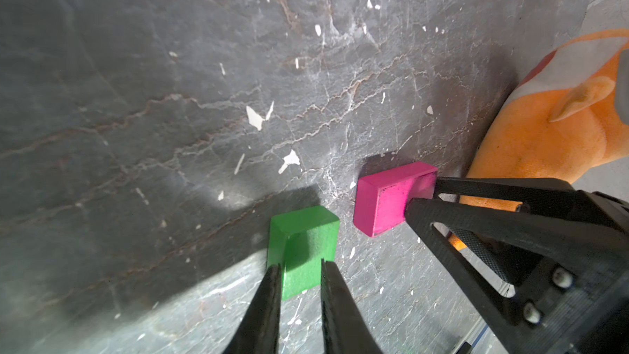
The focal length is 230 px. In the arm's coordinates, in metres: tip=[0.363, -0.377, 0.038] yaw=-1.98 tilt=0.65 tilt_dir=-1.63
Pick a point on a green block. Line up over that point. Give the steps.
Green block: at (303, 237)
Going straight down, the gripper lands at: (297, 275)
Error right in the image ≈ 0.003 m
Error up in the image ≈ 0.016 m
Image right, in the arm's axes = (cos(yaw), sin(yaw)) = (cos(-1.98), sin(-1.98)) = (-0.398, -0.917)
Image up, in the arm's axes = (-sin(yaw), cos(yaw)) = (0.917, -0.398)
Move = error right · image right + error up · image up = 0.003 · (-0.398, -0.917) + 0.016 · (0.917, -0.398) = (0.013, -0.009) m
Goal = tip + move = (0.363, -0.377) + (0.013, -0.009) = (0.376, -0.386) m
Length of the move = √(0.013² + (-0.009)²) = 0.016 m
Lined up before the move (within 0.02 m)? 0.016 < 0.02, so yes
